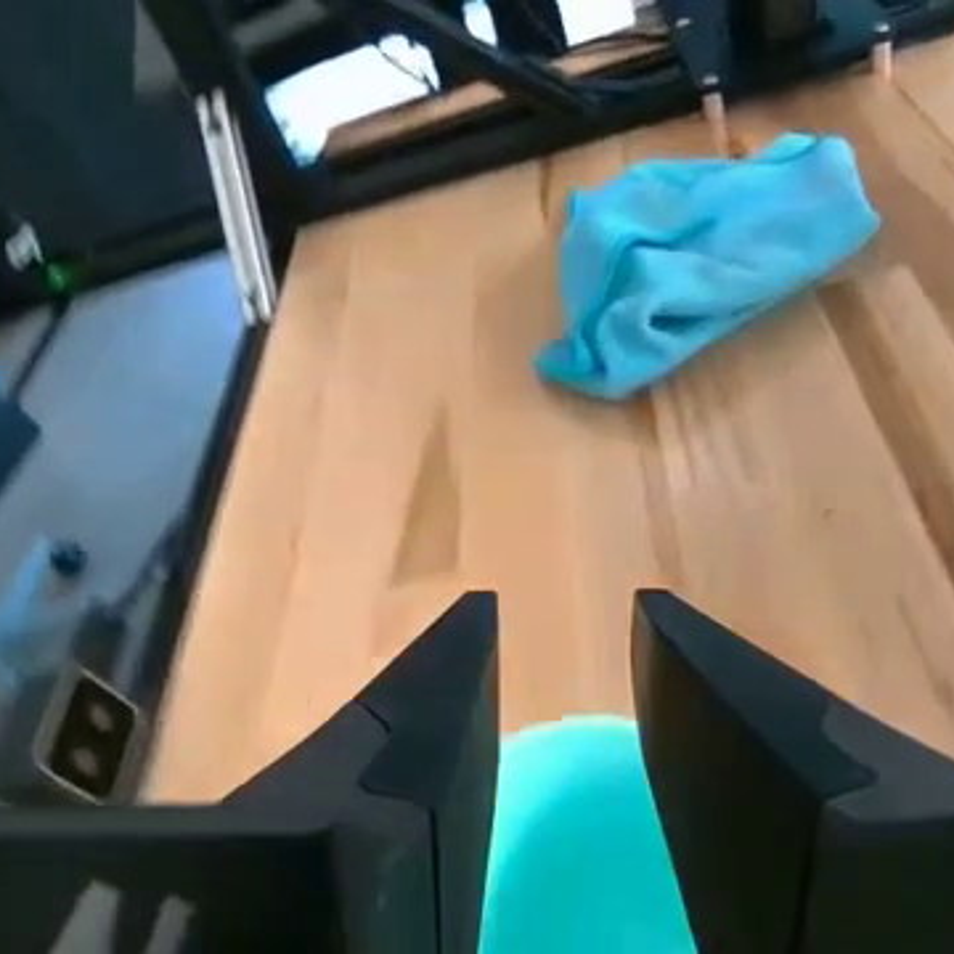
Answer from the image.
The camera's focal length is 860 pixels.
Give the sideways, vertical and forward/back distances from the fingertips to the soft blue cloth at (703, 237). In centimeters, please.
=> 9.4 to the right, 1.8 up, 34.8 forward
